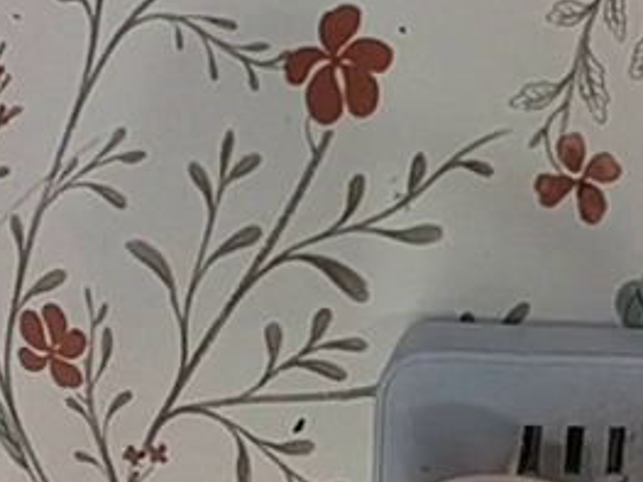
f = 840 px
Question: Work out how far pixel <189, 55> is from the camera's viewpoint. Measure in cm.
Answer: ~14.7 centimeters

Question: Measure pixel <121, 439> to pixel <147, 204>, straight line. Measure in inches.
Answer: ~1.8 inches

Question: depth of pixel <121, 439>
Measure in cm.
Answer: ~15.8 centimeters

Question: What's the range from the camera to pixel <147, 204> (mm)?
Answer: ~152 millimeters

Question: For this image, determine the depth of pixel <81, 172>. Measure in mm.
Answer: ~153 millimeters

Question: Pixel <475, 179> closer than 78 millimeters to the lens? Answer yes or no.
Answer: No

